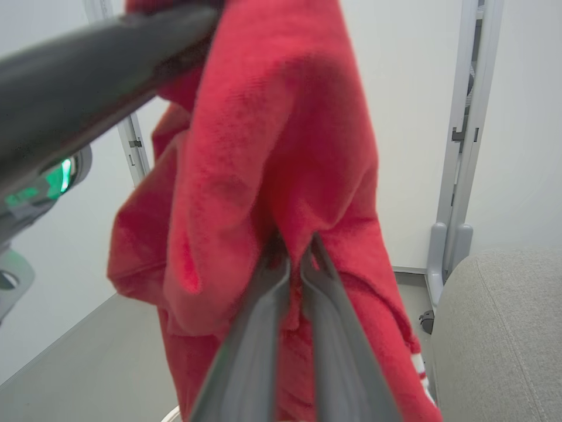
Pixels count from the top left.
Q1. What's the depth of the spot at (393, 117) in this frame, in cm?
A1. 74.1 cm

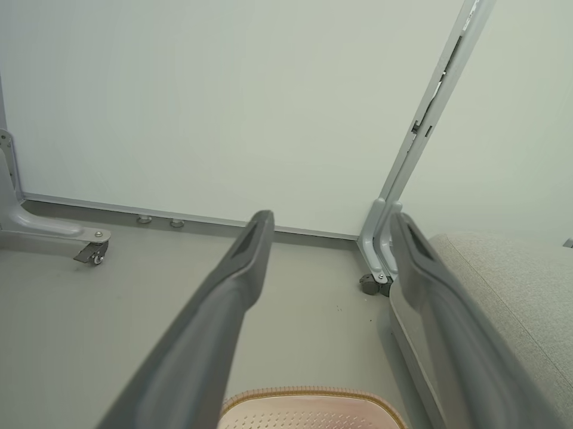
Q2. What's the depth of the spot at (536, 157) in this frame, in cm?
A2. 87.1 cm

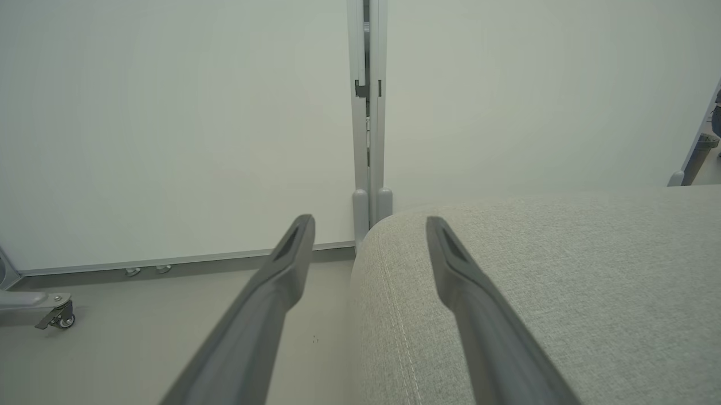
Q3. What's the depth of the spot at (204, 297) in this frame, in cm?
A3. 72.2 cm

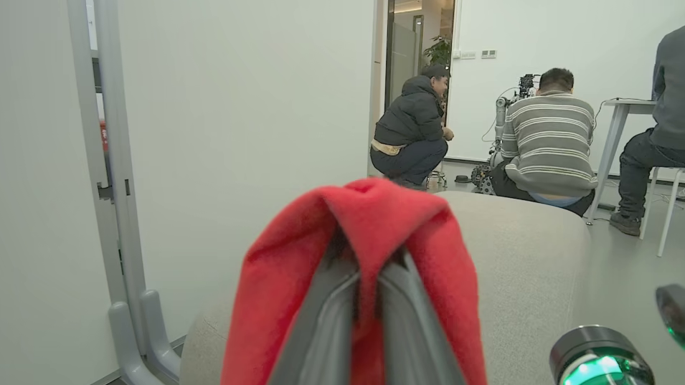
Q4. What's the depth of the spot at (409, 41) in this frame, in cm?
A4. 437.4 cm

